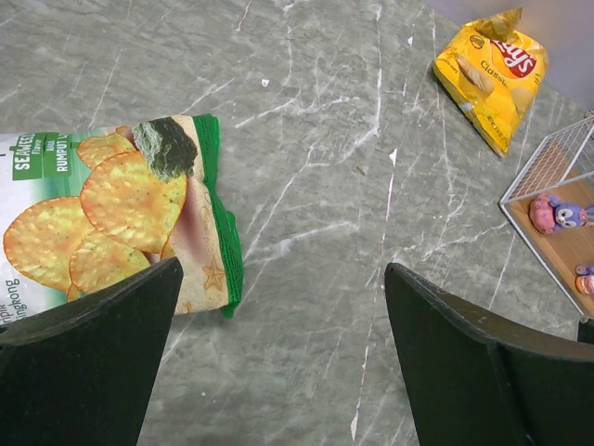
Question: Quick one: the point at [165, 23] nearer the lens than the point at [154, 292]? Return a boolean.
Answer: false

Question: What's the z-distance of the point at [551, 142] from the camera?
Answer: 22.8 inches

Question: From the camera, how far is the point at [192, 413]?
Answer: 11.5 inches

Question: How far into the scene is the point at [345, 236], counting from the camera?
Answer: 15.4 inches

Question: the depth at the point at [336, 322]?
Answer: 14.3 inches

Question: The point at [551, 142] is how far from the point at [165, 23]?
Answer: 23.2 inches

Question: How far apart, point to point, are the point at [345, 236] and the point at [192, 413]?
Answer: 8.7 inches

